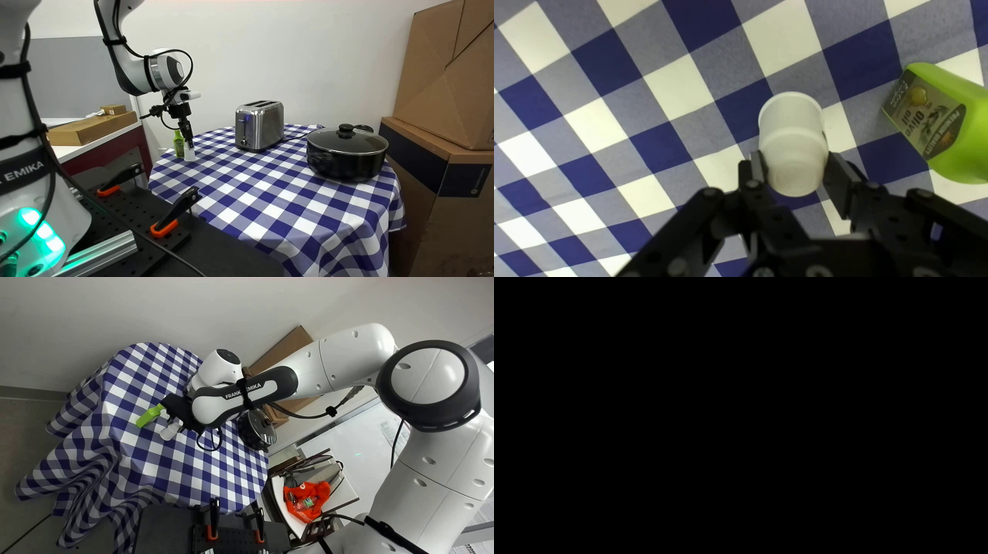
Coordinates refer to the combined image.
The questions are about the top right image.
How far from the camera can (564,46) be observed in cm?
22.4

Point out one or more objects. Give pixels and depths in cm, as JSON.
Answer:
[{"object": "checked cloth", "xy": [679, 86], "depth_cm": 22.5}]

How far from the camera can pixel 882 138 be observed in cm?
22.2

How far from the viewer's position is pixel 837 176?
0.494ft

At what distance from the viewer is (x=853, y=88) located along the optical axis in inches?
8.20

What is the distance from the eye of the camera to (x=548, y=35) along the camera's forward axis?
8.71 inches

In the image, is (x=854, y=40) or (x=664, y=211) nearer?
(x=854, y=40)

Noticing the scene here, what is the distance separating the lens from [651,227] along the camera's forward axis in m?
0.298

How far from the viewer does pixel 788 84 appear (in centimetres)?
21.3

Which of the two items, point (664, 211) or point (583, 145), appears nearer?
point (583, 145)

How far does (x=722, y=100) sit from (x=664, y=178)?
0.324 ft

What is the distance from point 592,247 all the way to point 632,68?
222 millimetres

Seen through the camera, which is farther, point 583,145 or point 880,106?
point 583,145

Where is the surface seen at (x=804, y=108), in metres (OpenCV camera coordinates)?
(0.040, -0.020, 0.178)

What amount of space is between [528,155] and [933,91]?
0.338 meters

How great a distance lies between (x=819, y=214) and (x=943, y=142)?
0.149 meters

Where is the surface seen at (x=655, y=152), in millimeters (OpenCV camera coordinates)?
(-79, 12, 256)

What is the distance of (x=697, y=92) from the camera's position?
22.6 cm
